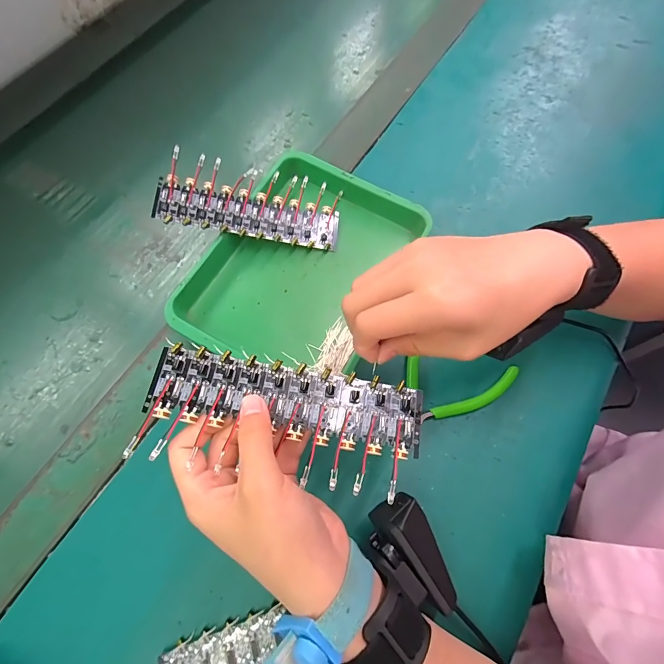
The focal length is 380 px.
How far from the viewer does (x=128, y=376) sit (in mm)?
315

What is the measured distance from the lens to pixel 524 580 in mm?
269

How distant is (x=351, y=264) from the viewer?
35.7 centimetres

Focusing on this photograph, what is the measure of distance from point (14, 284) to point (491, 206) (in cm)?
48.6

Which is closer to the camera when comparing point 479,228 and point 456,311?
point 456,311

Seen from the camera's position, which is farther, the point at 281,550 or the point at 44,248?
the point at 44,248

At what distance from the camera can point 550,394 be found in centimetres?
31.9

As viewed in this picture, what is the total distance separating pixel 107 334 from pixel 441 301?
0.302 metres

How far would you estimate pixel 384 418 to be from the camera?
22.8 centimetres

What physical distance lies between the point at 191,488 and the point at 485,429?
22.6cm

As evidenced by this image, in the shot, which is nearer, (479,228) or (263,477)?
(263,477)

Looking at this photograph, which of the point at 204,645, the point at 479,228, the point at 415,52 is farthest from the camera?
the point at 415,52

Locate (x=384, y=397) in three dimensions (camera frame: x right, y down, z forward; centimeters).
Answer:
(3.3, 4.0, 23.3)

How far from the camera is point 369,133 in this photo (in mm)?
426

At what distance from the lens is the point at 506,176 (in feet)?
1.319

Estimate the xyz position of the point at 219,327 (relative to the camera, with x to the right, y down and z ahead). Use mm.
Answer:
(-99, -4, 328)

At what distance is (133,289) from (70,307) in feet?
0.192

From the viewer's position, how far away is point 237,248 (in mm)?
354

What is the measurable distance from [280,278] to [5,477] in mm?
798

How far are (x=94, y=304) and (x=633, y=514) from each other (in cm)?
43.9

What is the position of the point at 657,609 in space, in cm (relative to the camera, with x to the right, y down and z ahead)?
(14.7, 12.6, 17.0)

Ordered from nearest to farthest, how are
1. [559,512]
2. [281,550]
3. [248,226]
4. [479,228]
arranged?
[281,550] < [559,512] < [248,226] < [479,228]

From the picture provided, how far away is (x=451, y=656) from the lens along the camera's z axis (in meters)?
0.207
